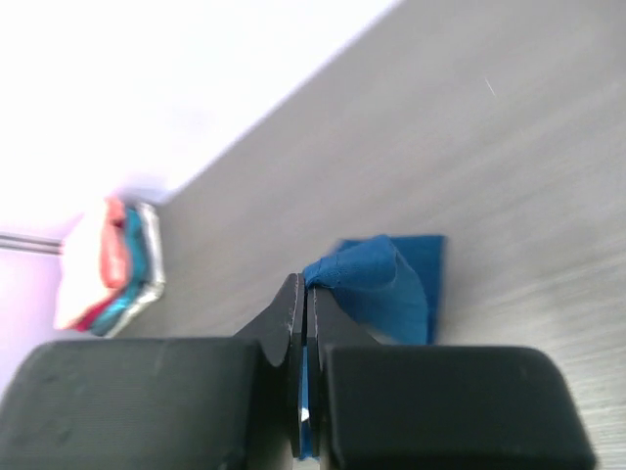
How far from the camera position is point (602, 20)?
0.35 metres

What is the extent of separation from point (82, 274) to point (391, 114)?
2.193 feet

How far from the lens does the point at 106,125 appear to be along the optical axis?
0.64 m

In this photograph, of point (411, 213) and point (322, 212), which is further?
point (322, 212)

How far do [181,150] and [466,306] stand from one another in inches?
22.93

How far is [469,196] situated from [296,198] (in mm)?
256

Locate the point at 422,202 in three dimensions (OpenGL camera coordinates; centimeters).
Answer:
(12.3, 3.7, -43.9)

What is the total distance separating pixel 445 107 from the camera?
0.44 metres

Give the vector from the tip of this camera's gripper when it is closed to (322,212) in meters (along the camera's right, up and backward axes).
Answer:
(0.014, 0.048, -0.387)

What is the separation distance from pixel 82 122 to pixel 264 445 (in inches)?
28.18

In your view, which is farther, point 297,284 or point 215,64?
point 215,64

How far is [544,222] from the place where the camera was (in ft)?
1.16

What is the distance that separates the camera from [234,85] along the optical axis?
61.7cm

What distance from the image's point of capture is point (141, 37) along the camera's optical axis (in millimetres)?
513

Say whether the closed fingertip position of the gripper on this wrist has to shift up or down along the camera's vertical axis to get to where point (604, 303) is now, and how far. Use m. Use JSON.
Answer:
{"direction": "down", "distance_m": 0.038}

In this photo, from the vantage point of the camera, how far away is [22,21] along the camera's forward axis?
466mm

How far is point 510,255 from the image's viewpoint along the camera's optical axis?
36.7 centimetres

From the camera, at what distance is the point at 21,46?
0.49 metres

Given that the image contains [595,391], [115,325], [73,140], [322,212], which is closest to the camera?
[595,391]

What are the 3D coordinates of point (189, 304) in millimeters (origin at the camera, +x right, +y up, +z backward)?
(-233, -129, -712)

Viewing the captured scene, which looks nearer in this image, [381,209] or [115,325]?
[381,209]

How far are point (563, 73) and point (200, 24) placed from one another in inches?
17.37

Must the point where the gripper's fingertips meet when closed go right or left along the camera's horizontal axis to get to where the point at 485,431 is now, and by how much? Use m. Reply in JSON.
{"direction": "right", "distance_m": 0.016}

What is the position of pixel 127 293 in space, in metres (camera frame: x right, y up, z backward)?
(-0.366, -0.115, -0.747)

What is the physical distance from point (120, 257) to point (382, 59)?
58.7 cm

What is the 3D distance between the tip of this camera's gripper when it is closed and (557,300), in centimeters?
28.8

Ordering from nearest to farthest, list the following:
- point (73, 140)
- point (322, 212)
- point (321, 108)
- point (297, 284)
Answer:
1. point (297, 284)
2. point (322, 212)
3. point (321, 108)
4. point (73, 140)
